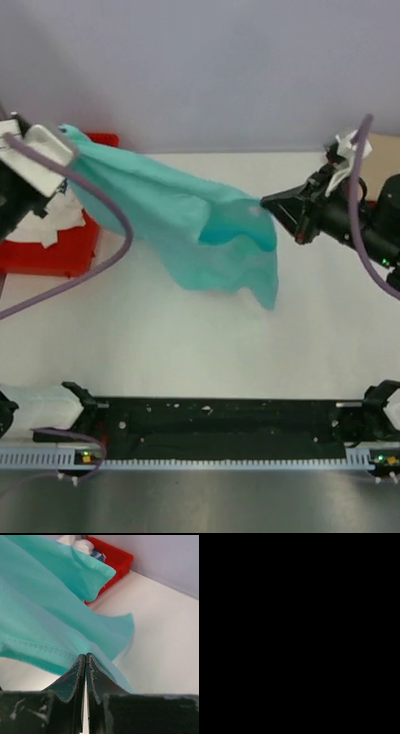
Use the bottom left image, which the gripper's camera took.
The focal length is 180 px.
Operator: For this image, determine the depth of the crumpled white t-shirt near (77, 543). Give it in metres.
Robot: Around 0.81m.
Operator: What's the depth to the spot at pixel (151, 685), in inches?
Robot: Around 21in.
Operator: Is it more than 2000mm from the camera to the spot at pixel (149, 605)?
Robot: No.
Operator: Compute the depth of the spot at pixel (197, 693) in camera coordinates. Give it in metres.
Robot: Around 0.49m.
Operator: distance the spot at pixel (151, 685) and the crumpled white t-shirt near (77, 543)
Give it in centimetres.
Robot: Around 68cm.
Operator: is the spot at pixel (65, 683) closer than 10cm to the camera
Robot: Yes.
